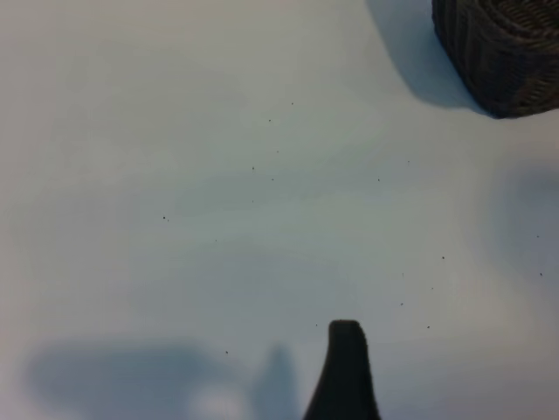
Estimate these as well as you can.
Point to the basket, then give the depth in m. If something is missing from the image, reply n/a.
Answer:
[498, 52], 0.35 metres
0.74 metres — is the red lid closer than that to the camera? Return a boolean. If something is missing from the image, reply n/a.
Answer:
n/a
Checking: how far is the spot at [27, 327] from the spot at [452, 366]? Measure in m. Reply in plain English.
Answer:
The vector from the spot at [27, 327] to the spot at [452, 366] has a length of 0.29 metres.
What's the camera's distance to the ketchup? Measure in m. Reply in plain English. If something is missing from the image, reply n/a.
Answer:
n/a
Find the distance between the spot at [334, 114] and the spot at [246, 326]. Measure in m. Reply in plain English.
Answer:
A straight line from the spot at [334, 114] to the spot at [246, 326] would be 0.20 metres long.
